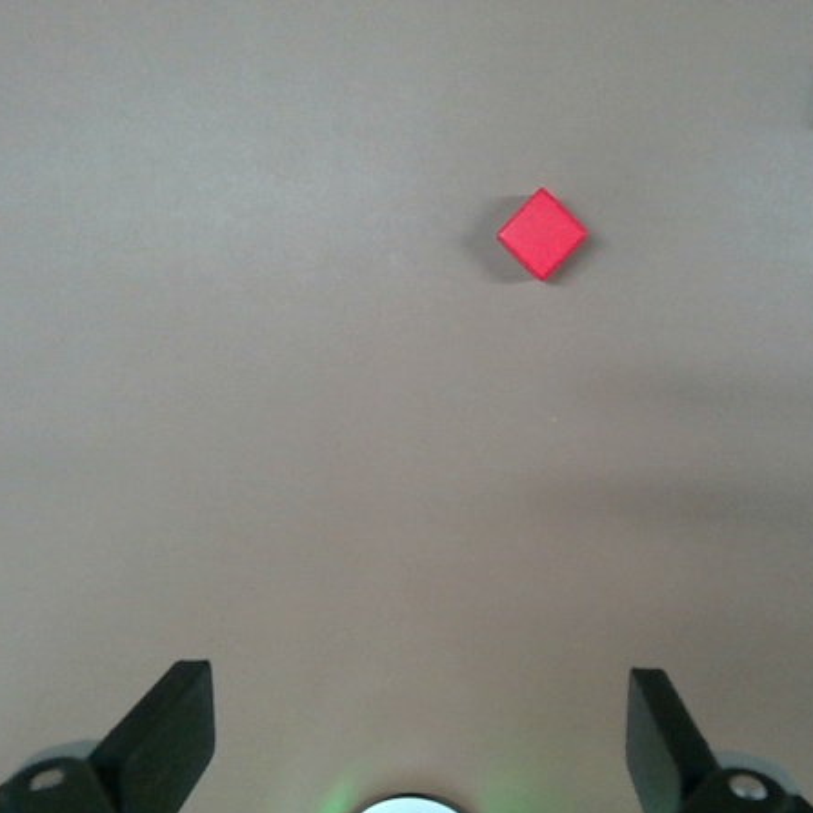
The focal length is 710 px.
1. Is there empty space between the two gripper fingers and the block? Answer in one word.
Yes
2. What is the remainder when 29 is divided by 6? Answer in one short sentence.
The remainder is 5.
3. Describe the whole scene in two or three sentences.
A small red block rests on a plain grey-brown surface, turned so that it looks like a diamond. Two dark gripper fingers reach in from the bottom corners, and a bright white rounded shape shows at the bottom edge between them. Soft shadows and a faint green glow fall on the surface.
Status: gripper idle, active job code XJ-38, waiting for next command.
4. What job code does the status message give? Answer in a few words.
Job code XJ-38.
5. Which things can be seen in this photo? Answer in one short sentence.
A red block, two dark gripper fingers and a bright white rounded shape are visible on or above a plain grey-brown surface.
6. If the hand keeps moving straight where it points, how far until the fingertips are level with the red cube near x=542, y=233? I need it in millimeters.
Close to 383 mm.
